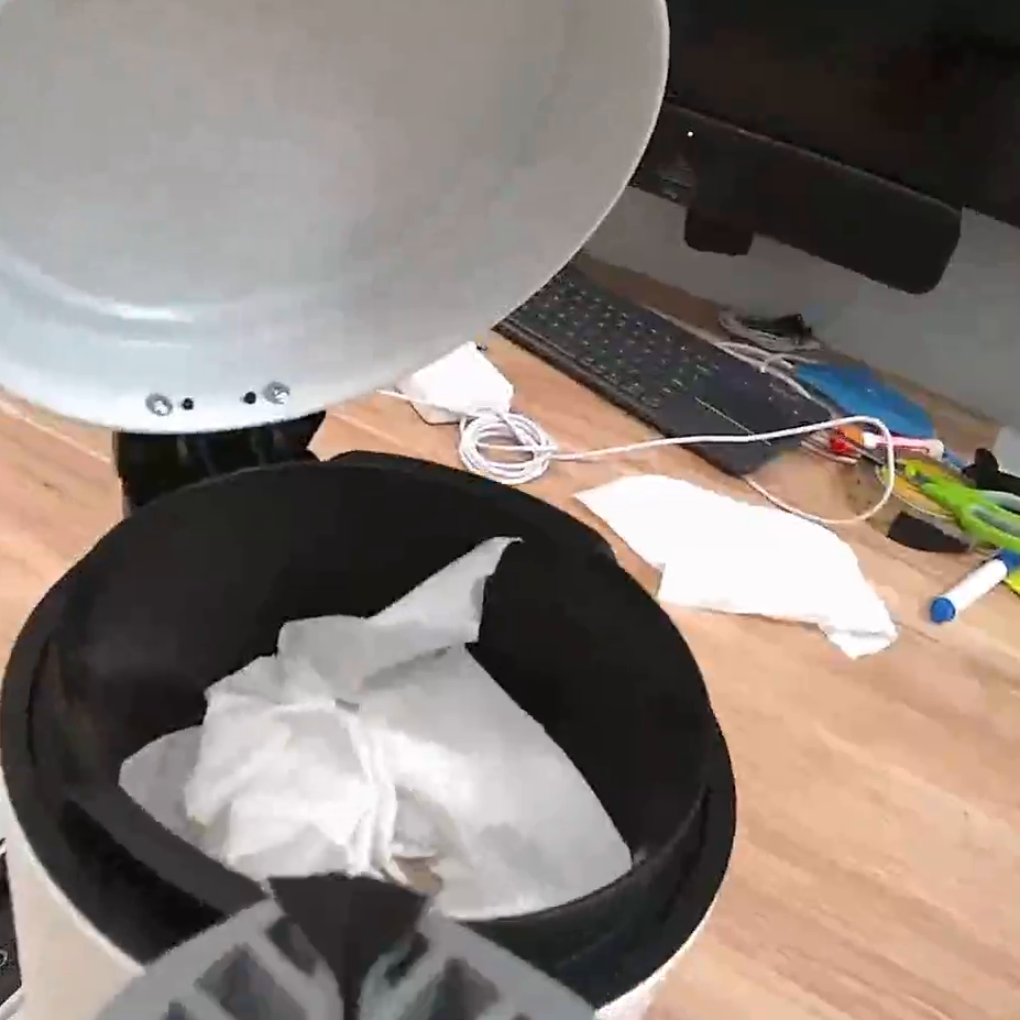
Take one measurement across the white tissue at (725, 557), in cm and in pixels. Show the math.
Real span: about 18.7 cm
Opposite edges: (605, 522), (884, 604)
Span in pixels = sqrt((884 - 605)^2 + (604 - 522)^2) = 291 px
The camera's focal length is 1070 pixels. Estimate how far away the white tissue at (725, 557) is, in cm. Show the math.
Distance from the camera = focal length * real span / span in pixels = 1070 * 18.7 / 291 = 68.8 cm
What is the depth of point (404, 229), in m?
0.301
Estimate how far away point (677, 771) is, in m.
0.237
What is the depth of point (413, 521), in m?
0.294
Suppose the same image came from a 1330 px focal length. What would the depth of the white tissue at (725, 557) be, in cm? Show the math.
Distance from the camera = focal length * real span / span in pixels = 1330 * 18.7 / 291 = 85.5 cm
